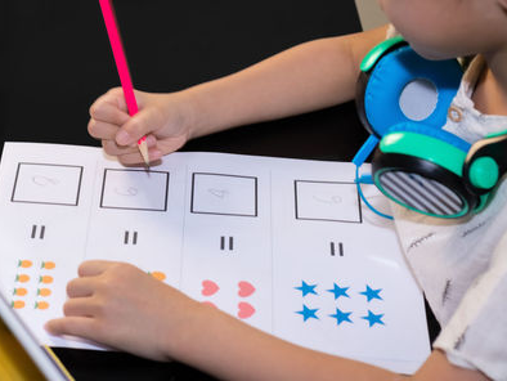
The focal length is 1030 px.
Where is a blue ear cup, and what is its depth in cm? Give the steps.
Pixel: (425, 170)
Opposite edges: (382, 138), (474, 209)
Size in pixels = √((474 − 382)² + (209 − 138)²) = 116 px
True size ≈ 6.7 cm
Distance from the camera = focal length × true size / size in pixels = 1030 × 6.7 / 116 = 59.5 cm
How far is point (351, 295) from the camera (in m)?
0.673
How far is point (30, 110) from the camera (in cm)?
74.5
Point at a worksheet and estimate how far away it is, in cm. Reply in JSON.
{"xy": [210, 243], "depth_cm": 68.9}
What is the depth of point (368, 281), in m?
0.681
